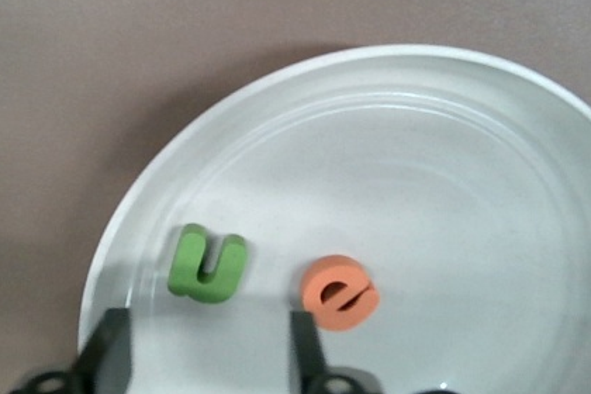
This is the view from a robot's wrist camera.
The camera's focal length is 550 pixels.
Would the gripper still be short of the beige plate at pixel [472, 170] after advancing 60 mm in the direction it points? Format: JSON Answer: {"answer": false}
Q: lateral offset of the beige plate at pixel [472, 170] from the end effector's fingertips. (Unit: mm) Format: JSON Positive means right. Answer: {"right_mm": 88}
Along the tool's up/down axis, how far is the beige plate at pixel [472, 170] from the gripper's pointing line? (Unit: mm) Format: JSON Positive means up. Answer: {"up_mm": 48}
